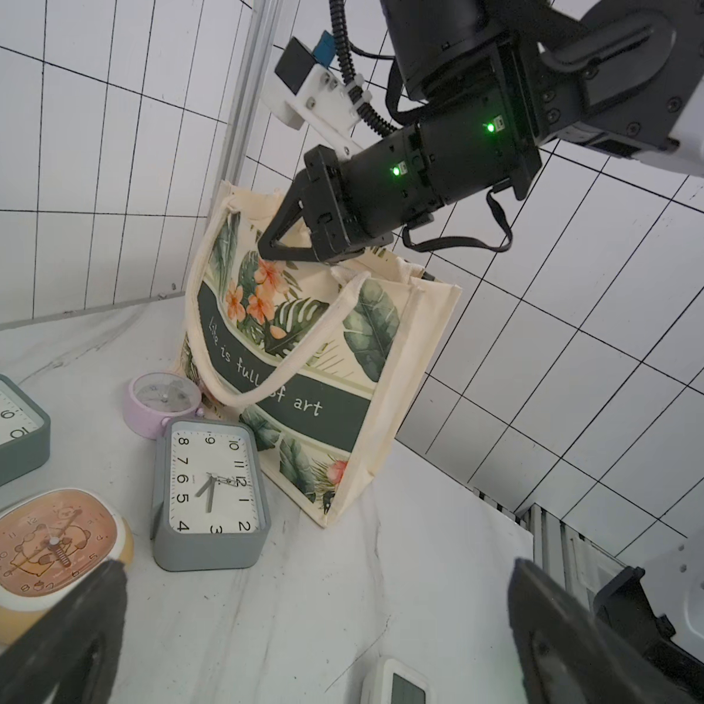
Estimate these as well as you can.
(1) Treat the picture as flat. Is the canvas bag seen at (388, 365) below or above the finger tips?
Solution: above
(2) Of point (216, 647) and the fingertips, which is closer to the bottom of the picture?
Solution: point (216, 647)
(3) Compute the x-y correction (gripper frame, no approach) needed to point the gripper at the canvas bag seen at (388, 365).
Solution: right by 0.075 m / down by 0.085 m
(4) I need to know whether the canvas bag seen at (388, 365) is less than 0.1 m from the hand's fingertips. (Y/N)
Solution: N
